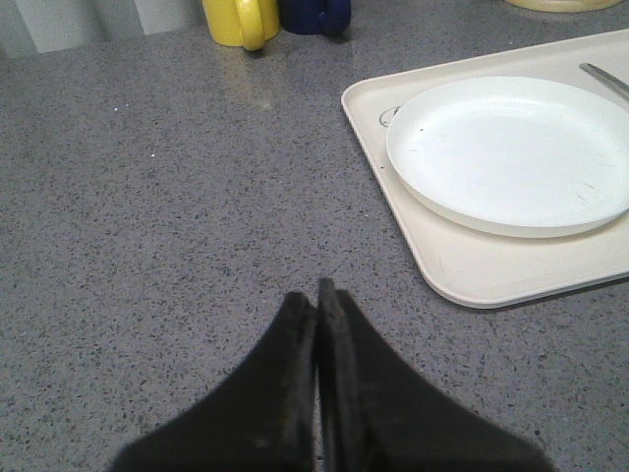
Tell me the distance from the viewpoint to the point at (535, 101). Give it in mm. Answer in JSON.
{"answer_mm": 410}
Any idea how far the point at (166, 397) is from the point at (15, 383), in mm? Answer in JSON.
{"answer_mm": 91}
Where along the depth axis is the point at (328, 160), counting from the camera, in mm? Answer in JSON.
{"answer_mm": 394}
The point at (15, 383) is how far from the camera, in mm? Answer in JSON.
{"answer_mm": 273}
Give me the depth of the point at (299, 272). Give it in mm. Answer in JSON.
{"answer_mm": 310}
From where this photo was taken, how far away is the point at (98, 296), in mm? Answer in JSON.
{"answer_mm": 313}
Need depth of the point at (166, 397) from the camera. Give it in mm. Answer in JSON.
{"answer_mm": 257}
Can you estimate how far the point at (535, 101) is from the point at (91, 134), in mm? Answer in JSON.
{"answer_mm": 402}
